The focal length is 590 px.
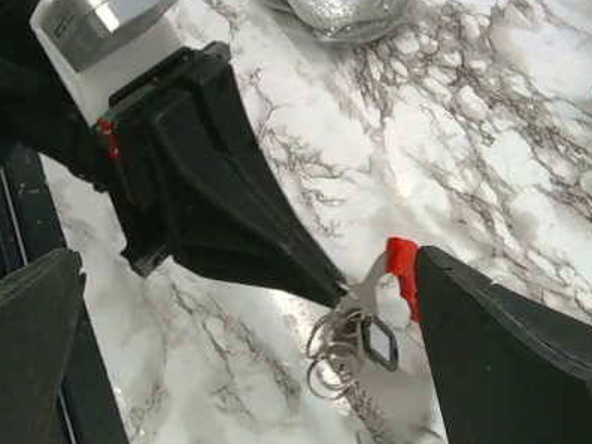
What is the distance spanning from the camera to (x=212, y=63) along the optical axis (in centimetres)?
24.2

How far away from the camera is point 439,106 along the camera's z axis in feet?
1.705

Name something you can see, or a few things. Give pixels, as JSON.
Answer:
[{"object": "small dark fob", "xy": [379, 343]}]

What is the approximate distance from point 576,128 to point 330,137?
0.207 metres

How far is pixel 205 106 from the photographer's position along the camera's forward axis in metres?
0.240

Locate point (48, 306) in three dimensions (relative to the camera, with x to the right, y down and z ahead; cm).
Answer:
(-5.4, 1.8, 12.6)

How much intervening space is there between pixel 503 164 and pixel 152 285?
29.7 cm

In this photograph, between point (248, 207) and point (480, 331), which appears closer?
point (480, 331)

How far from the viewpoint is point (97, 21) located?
18.7 cm

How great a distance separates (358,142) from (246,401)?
23.3 centimetres

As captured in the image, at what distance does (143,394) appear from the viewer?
407 millimetres

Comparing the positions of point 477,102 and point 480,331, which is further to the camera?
point 477,102

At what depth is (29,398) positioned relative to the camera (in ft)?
0.381

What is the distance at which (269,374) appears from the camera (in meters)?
0.409

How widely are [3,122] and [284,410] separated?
0.250m

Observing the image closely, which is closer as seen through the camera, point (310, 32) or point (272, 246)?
point (272, 246)

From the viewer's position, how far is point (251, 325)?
1.404 feet

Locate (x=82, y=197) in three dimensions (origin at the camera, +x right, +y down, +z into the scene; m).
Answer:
(-0.183, -0.021, 0.494)
